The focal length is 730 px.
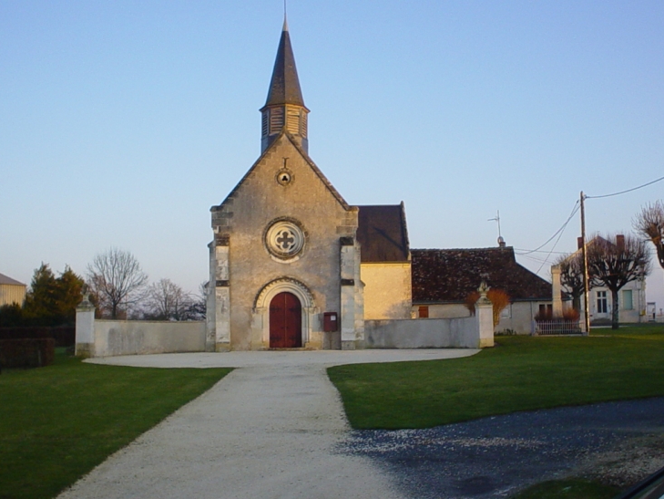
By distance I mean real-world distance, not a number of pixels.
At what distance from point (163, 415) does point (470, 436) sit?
5284mm

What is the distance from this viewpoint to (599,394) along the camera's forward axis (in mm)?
12198

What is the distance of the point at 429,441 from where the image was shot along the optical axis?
9352 millimetres

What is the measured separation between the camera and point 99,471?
8.03 m

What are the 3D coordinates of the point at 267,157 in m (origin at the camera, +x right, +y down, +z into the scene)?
(-2.90, -4.12, 32.84)

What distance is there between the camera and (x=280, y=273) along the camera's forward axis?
106 feet

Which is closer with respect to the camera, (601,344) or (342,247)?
(601,344)

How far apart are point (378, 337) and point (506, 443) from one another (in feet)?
78.3

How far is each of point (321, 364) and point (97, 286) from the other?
50356 mm

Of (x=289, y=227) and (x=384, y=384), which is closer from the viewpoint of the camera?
(x=384, y=384)

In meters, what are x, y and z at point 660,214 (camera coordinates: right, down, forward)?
(16.52, -1.74, 36.82)

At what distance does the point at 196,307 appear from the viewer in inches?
2911

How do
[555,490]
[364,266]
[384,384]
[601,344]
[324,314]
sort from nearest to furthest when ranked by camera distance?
[555,490], [384,384], [601,344], [324,314], [364,266]

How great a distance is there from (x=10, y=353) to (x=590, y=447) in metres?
20.4

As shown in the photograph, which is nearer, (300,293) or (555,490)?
(555,490)

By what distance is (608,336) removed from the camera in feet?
108

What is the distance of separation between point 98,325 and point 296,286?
8.64 metres

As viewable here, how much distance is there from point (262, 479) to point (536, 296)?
128 ft

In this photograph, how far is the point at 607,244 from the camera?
4895 cm

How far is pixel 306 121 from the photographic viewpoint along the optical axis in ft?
124

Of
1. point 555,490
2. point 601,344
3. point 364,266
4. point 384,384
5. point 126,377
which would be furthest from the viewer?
point 364,266

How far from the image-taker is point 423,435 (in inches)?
383

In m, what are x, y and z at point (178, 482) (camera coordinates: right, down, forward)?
(-1.60, 2.42, 7.62)
